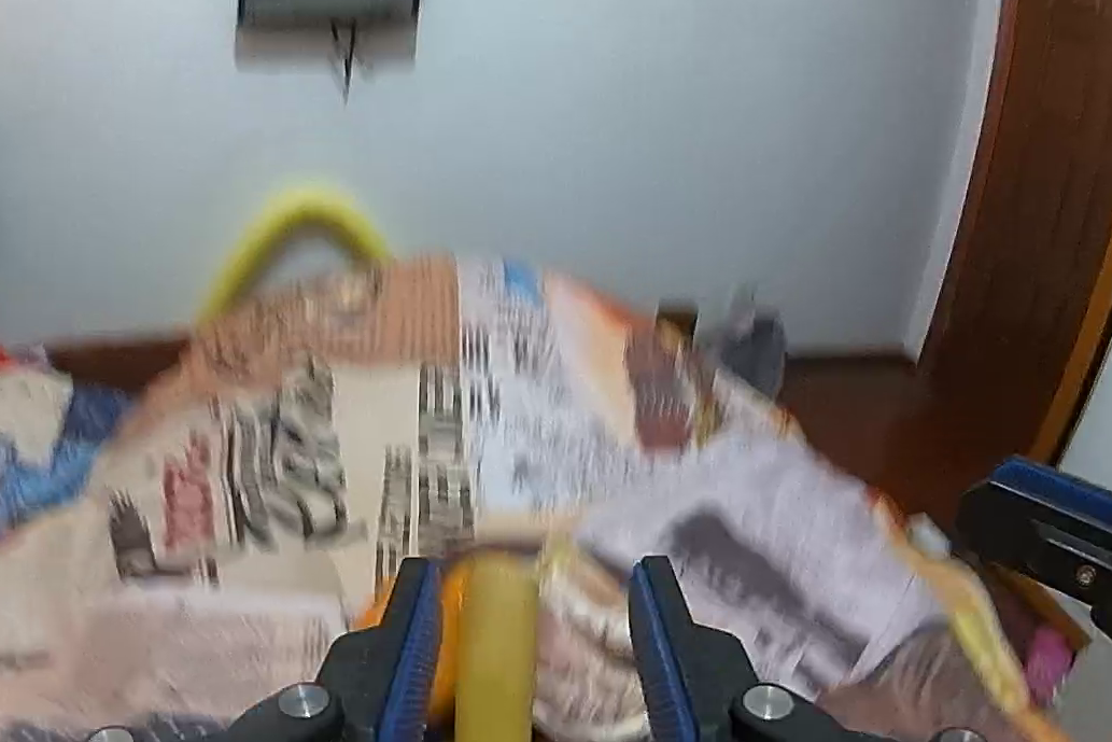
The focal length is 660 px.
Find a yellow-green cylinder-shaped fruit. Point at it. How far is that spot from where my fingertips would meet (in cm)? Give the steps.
Where the fingertips would meet: pixel (538, 582), depth ≈ 13.1 cm
Yellow-green cylinder-shaped fruit: pixel (498, 616), depth ≈ 28.3 cm
Ahead = object depth - fingertip depth = 28.3 - 13.1 = 15.2 cm
Right of the fingertips ≈ -1.8 cm
Down from the fingertips ≈ 5.7 cm
Straight-line distance = sqrt(ahead^2 + right^2 + down^2) = sqrt(15.2^2 + (-1.8)^2 + 5.7^2) = 16.3 cm
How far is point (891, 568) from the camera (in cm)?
47.1
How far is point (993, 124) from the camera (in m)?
1.71
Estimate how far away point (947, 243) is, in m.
2.01
